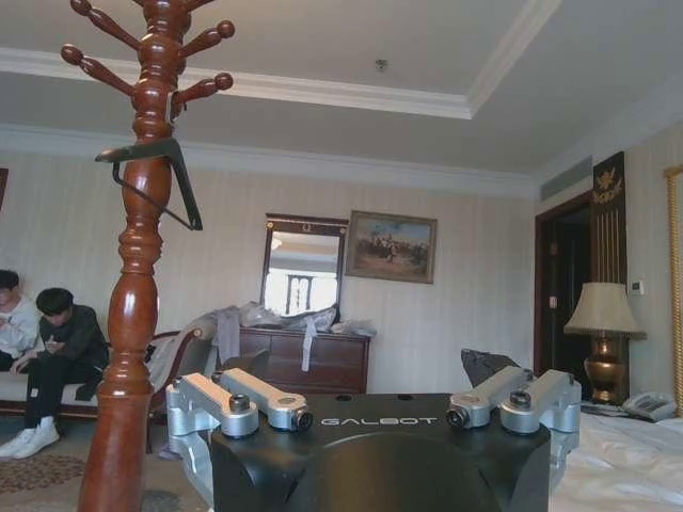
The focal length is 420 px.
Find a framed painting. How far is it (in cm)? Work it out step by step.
Location: (392, 248)
Opposite edges: (347, 242), (435, 251)
Apparent span = √((435 − 347)² + (251 − 242)²) = 88 px
Physical span ≈ 81.9 cm
Distance from the camera = focal length × physical span ÷ apparent span = 420 × 81.9 ÷ 88 = 390.9 cm
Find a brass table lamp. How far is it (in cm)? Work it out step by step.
Location: (603, 315)
Opposite edges: (585, 284), (622, 377)
Apparent span = √((622 − 585)² + (377 − 284)²) = 100 px
Physical span ≈ 58.6 cm
Distance from the camera = focal length × physical span ÷ apparent span = 420 × 58.6 ÷ 100 = 246.1 cm
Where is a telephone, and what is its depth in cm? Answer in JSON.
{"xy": [653, 405], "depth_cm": 217.1}
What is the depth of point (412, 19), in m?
2.309
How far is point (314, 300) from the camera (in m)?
3.772
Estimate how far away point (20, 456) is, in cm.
252.9
